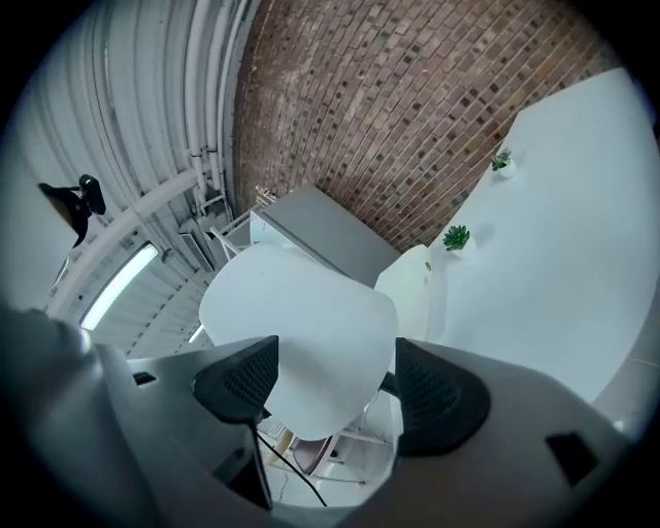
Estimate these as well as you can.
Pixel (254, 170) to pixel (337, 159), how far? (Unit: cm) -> Approximately 99cm.
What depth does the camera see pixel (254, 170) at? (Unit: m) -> Approximately 1.40m.
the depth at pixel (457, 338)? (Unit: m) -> Approximately 0.23m.
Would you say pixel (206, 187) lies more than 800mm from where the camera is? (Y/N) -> Y.
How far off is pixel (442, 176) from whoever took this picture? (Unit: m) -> Approximately 0.74m.
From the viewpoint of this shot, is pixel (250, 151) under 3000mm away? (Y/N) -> Y.
